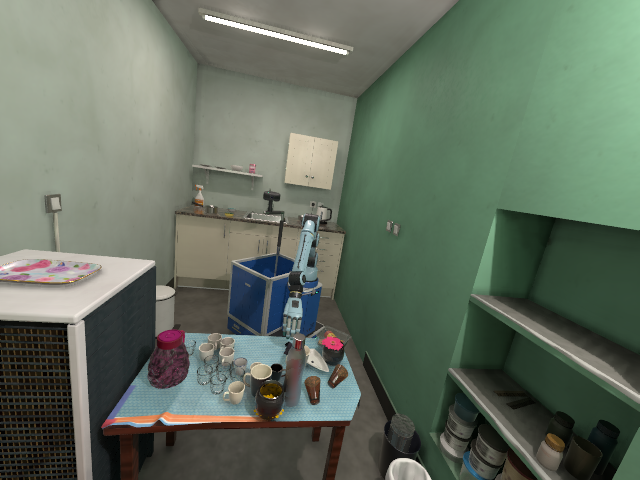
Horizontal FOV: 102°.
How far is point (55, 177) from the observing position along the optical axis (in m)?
1.267

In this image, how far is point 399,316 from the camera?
1.735m

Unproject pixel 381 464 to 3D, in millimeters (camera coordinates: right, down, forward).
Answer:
(323, 1181, 1377)

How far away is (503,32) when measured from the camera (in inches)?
44.81

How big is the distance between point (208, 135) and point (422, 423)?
347.8 cm

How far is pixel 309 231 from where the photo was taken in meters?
1.525

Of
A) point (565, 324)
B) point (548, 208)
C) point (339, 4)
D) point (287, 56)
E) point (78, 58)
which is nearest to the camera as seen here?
point (548, 208)

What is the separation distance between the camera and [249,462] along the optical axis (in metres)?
1.346

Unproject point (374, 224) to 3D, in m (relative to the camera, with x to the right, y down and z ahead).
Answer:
(0.486, -0.138, 2.337)

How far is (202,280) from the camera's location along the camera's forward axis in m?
3.116

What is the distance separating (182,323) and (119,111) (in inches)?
68.82

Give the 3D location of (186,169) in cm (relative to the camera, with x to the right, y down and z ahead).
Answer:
(-155.7, -82.2, 305.4)

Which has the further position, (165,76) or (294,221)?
(294,221)

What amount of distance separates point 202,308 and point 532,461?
2656 mm

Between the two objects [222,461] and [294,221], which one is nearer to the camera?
[222,461]

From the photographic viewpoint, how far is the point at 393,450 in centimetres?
130.1

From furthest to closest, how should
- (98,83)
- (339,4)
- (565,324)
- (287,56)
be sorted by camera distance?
(287,56) → (339,4) → (98,83) → (565,324)

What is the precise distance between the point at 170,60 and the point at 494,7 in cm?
247.7

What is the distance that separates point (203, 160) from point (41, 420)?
3030 millimetres

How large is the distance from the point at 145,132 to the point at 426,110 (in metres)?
2.085

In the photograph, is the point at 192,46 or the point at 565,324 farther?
the point at 192,46

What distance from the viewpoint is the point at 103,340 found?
2.612ft

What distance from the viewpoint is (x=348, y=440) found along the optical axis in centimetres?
154.3
